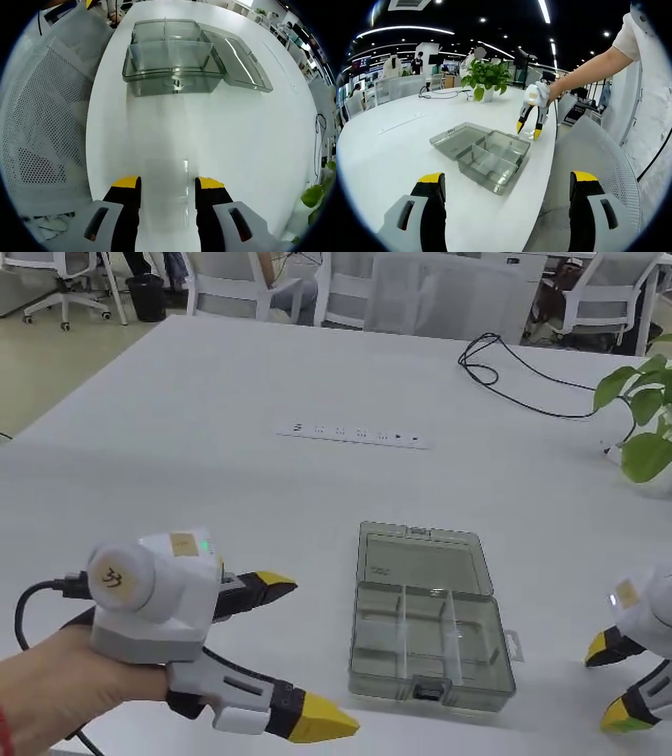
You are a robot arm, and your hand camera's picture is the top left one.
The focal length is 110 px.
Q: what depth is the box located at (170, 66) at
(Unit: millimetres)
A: around 153 mm
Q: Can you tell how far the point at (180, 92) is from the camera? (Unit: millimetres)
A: around 142 mm
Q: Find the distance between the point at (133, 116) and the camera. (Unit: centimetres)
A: around 13.6 cm
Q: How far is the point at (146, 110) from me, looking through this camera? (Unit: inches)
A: around 5.4 in
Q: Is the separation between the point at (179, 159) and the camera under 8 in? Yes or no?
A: yes
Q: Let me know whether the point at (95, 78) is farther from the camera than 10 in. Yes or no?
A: no
